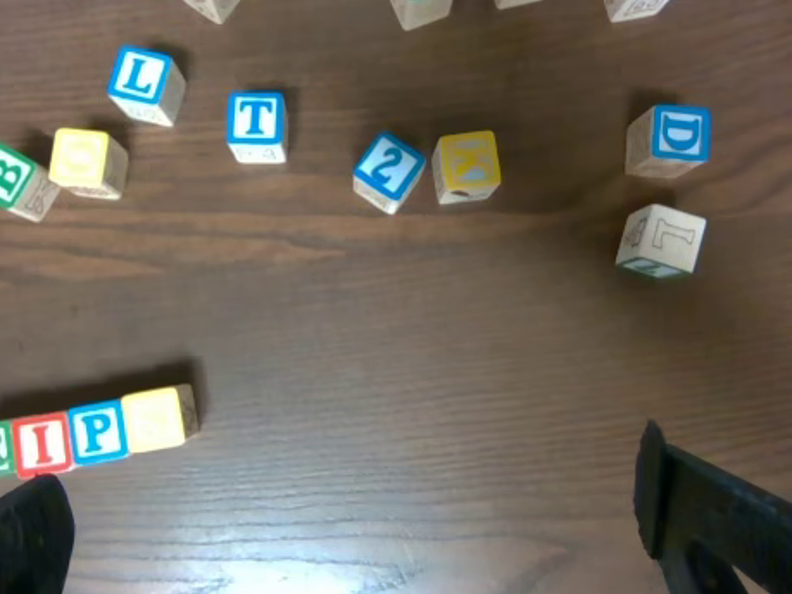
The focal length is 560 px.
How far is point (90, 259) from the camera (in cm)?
33.2
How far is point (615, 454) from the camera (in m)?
0.318
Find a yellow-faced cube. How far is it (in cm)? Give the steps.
Pixel: (466, 154)
Opposite edges: (433, 171), (498, 163)
Apparent span = sqrt((498 - 433)^2 + (171 - 163)^2) = 65 px
Actual span ≈ 3.5 cm
Distance = focal length * actual span / apparent span = 560 * 3.5 / 65 = 30.2 cm
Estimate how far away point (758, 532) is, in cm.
6.9
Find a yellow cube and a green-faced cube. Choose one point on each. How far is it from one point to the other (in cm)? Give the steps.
Yellow cube: at (159, 410), depth ≈ 29.3 cm
Green-faced cube: at (9, 180), depth ≈ 30.5 cm
Difference in the image plane ≈ 15.1 cm
Depth difference = 30.5 - 29.3 = 1.2 cm
Distance = sqrt(difference in the image plane^2 + depth difference^2) = sqrt(15.1^2 + 1.2^2) = 15.1 cm
